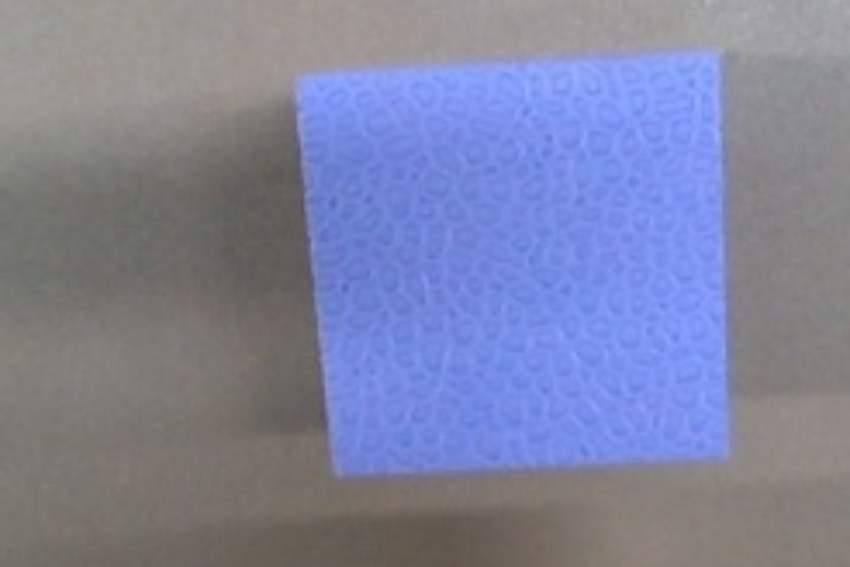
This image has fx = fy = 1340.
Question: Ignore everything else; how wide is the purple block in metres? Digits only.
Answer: 0.056

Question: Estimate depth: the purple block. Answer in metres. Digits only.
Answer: 0.184

